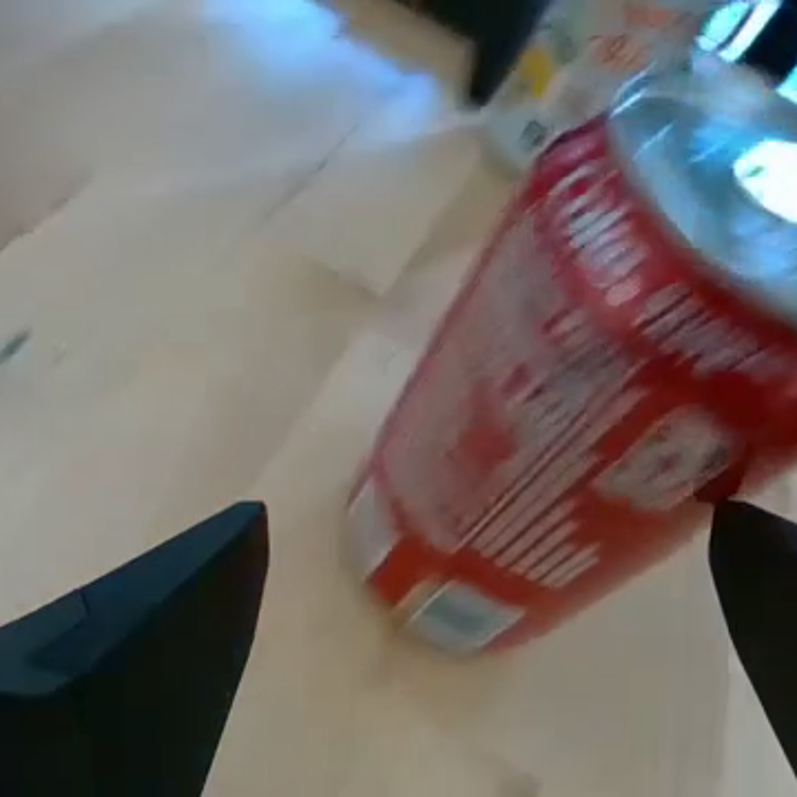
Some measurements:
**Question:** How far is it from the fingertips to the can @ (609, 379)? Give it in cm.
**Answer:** 3.0 centimetres

